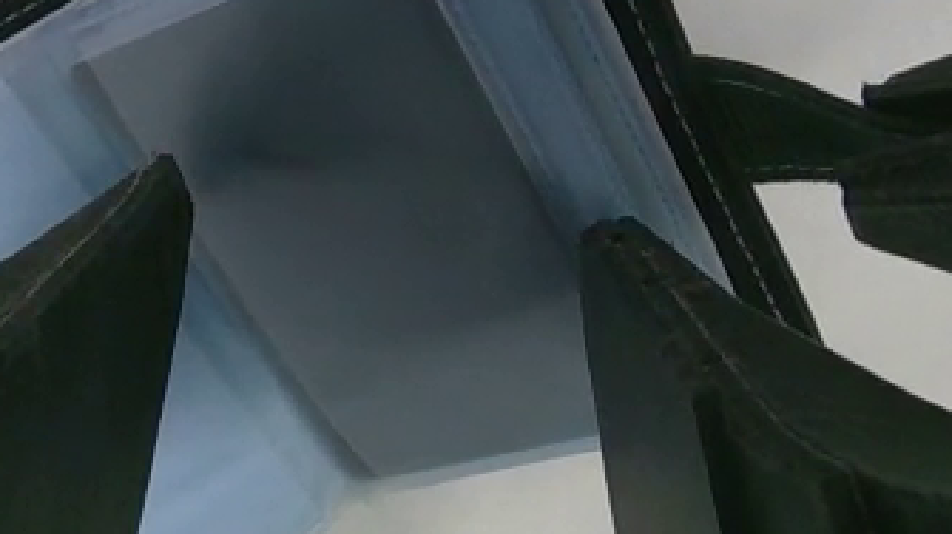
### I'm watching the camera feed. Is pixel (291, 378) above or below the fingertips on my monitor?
Below.

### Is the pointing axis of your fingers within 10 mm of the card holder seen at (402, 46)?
No.

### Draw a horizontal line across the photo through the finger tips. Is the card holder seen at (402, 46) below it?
No.

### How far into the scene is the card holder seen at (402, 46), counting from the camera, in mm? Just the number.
143

